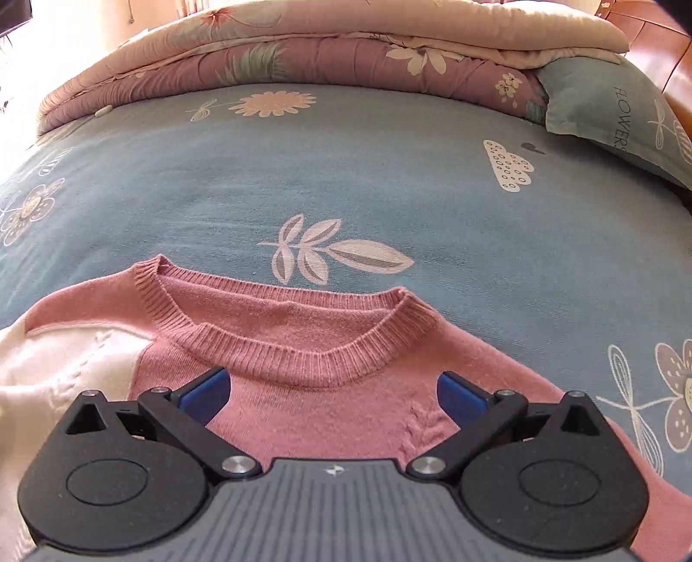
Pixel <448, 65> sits 48 cm from the camera.
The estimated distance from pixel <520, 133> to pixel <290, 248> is 45 cm.
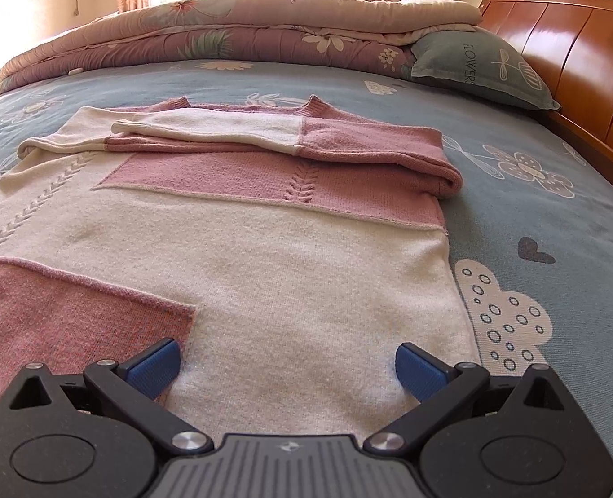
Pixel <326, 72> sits 77 cm from the camera.
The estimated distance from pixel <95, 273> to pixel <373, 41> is 97 cm.
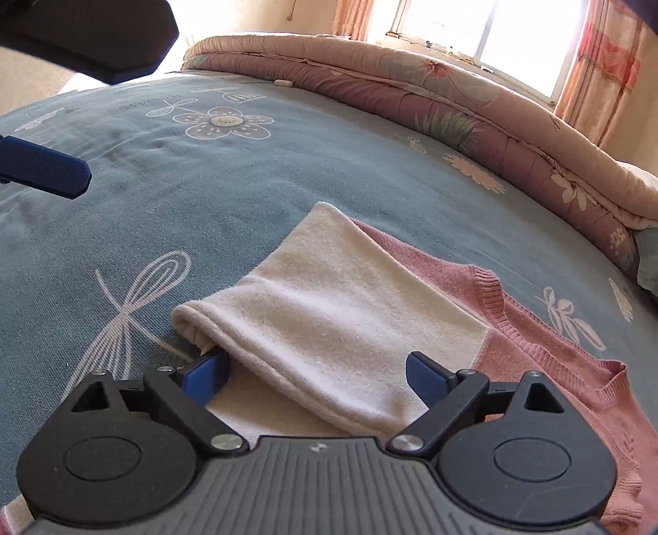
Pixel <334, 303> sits 19 cm from the camera.
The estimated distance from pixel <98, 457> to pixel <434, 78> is 86 cm.
